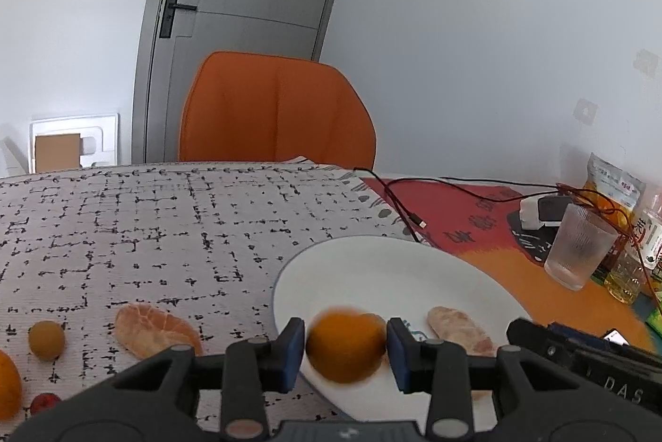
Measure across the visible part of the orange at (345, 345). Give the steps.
Physical span: about 3.0 cm
Edges: (337, 382), (354, 310)
Span in the image = sqrt((354 - 337)^2 + (382 - 310)^2) = 74 px
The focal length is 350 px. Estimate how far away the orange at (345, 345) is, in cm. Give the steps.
Distance = focal length * physical span / span in the image = 350 * 3.0 / 74 = 14.2 cm
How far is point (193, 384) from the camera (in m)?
0.082
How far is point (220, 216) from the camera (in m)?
0.350
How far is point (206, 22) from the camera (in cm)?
124.9
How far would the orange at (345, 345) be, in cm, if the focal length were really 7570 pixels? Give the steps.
Distance = focal length * physical span / span in the image = 7570 * 3.0 / 74 = 306.9 cm
